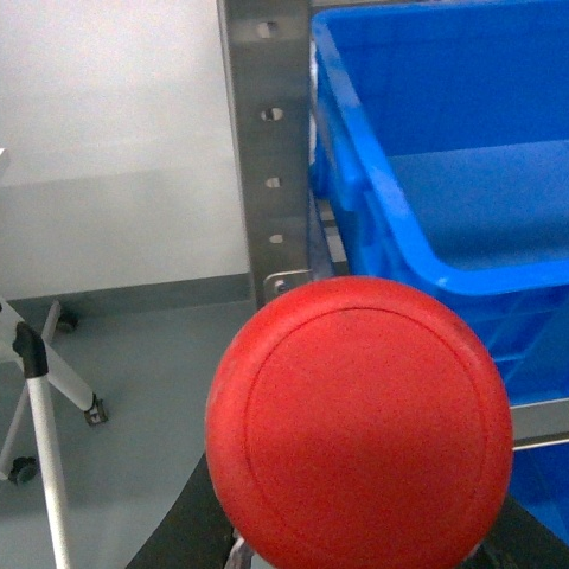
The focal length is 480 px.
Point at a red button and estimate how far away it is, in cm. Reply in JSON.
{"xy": [358, 433], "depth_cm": 6.1}
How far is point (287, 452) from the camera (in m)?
0.059
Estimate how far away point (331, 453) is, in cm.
6.1
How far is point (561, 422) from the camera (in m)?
0.369
